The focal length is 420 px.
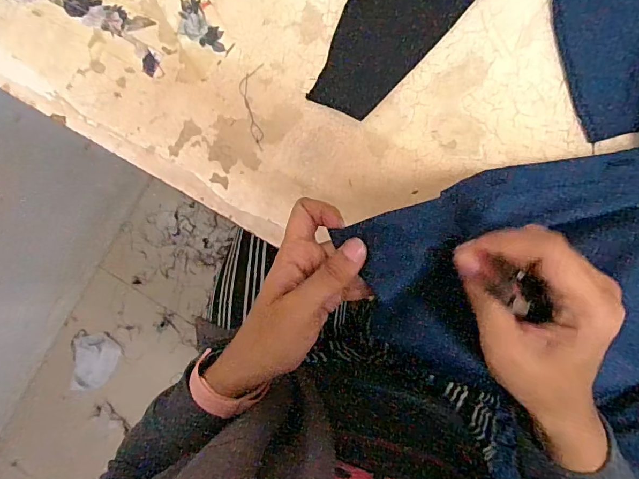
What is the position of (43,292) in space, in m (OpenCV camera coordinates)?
(-0.712, 0.136, 1.037)

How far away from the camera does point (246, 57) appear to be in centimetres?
39.0

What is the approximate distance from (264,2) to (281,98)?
9.5cm

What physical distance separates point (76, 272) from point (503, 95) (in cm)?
110.4

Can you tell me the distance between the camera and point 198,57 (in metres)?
0.393

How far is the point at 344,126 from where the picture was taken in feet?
1.258

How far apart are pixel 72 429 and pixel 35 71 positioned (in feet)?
4.248

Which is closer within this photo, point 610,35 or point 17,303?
point 610,35

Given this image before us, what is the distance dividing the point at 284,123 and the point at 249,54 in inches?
2.93

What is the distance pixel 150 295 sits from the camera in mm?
1129

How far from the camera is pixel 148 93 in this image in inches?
15.55

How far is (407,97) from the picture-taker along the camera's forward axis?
0.382 metres

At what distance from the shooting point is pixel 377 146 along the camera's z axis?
0.380 m

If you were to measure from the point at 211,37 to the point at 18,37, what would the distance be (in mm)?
199

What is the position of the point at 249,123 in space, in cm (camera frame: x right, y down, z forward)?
(-6.5, -10.6, 38.4)

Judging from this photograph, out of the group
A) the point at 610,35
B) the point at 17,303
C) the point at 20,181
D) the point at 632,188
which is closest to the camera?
the point at 632,188

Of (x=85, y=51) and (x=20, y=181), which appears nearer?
(x=85, y=51)

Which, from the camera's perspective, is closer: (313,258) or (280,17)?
(313,258)

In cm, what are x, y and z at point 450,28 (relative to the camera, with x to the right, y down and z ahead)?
(11.5, -18.7, 38.3)

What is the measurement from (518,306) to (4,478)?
153.1cm

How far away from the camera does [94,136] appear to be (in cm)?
39.4

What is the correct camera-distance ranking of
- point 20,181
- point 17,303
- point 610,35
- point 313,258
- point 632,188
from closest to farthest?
point 313,258 → point 632,188 → point 610,35 → point 20,181 → point 17,303

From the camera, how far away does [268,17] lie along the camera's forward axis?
0.394m
